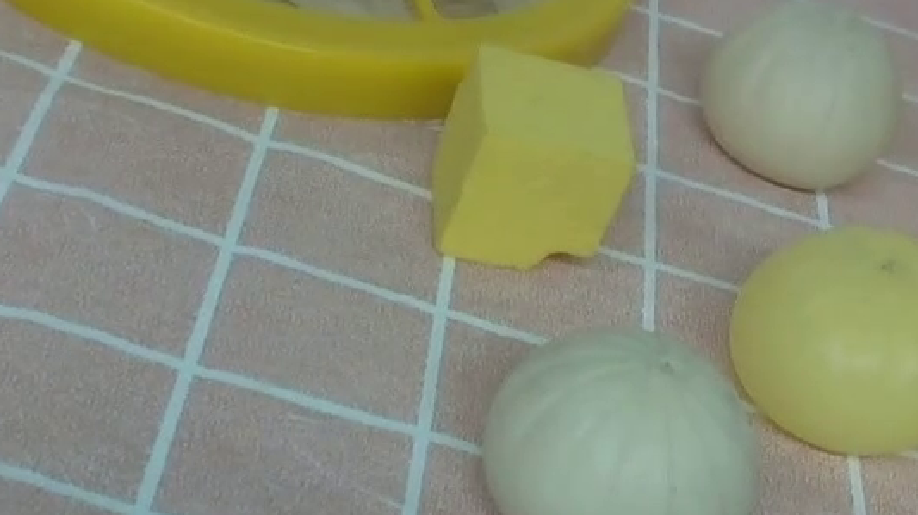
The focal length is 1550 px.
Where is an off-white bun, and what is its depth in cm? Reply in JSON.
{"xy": [622, 457], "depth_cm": 27.7}
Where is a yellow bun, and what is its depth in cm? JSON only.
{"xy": [863, 341], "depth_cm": 32.1}
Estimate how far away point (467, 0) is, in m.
0.392
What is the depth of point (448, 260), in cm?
35.1
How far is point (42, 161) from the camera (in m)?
0.334
